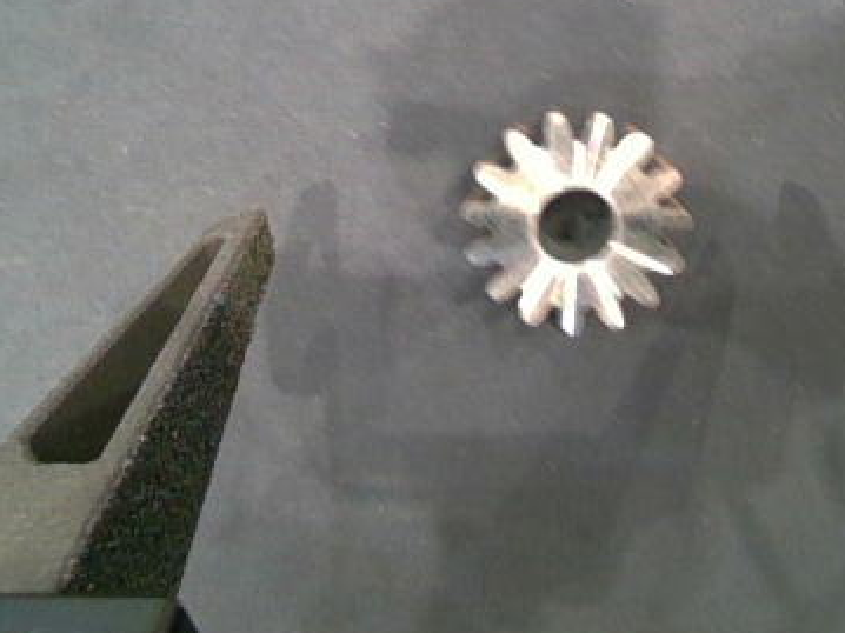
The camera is one hundred sixty-four millimetres above the work surface.
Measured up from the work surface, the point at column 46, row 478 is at one hundred one millimetres.
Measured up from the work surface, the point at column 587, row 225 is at nineteen millimetres.
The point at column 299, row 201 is zero millimetres above the work surface.
